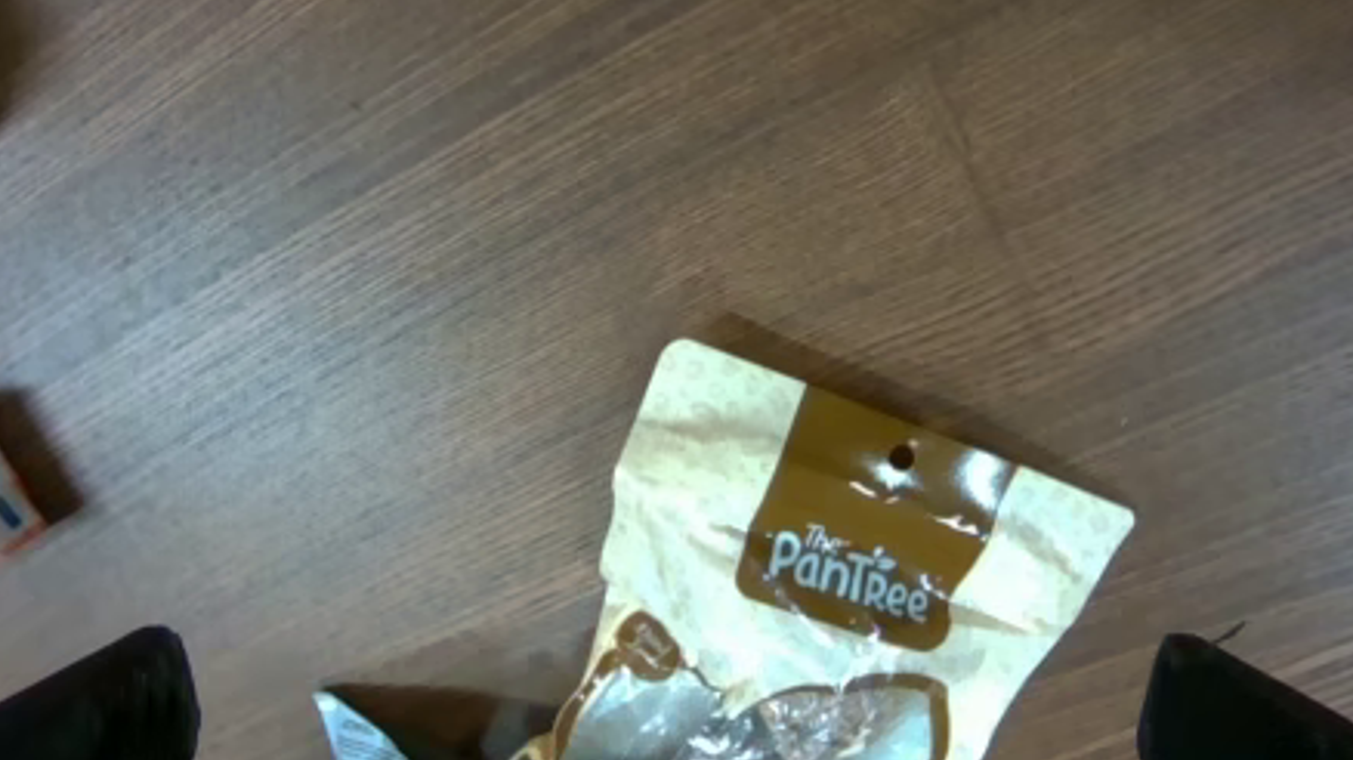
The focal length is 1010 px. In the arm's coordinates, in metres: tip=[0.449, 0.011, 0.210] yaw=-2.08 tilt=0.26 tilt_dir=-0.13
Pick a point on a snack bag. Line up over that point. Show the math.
Snack bag: pixel (851, 566)
Where the gripper would land: (741, 293)
Error right in the image ≈ 0.033 m
Error up in the image ≈ -0.076 m
Image right, in the arm's axes = (cos(yaw), sin(yaw)) = (cos(-2.08), sin(-2.08)) = (-0.487, -0.873)
Image up, in the arm's axes = (-sin(yaw), cos(yaw)) = (0.873, -0.487)
Move = error right × image right + error up × image up = 0.033 × (-0.487, -0.873) + (-0.076) × (0.873, -0.487) = (-0.082, 0.008) m
New position = tip + move = (0.449, 0.011) + (-0.082, 0.008) = (0.367, 0.019) m
Distance to move = √((-0.082)² + 0.008²) = 0.082 m
Lined up before moving (within 0.02 m)? 0.082 ≥ 0.02, so no
